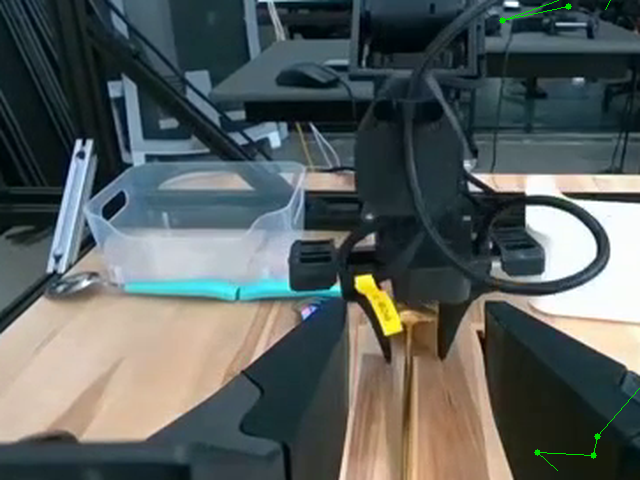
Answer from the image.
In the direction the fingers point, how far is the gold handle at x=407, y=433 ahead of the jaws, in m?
0.207 m
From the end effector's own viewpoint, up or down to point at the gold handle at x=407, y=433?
Down
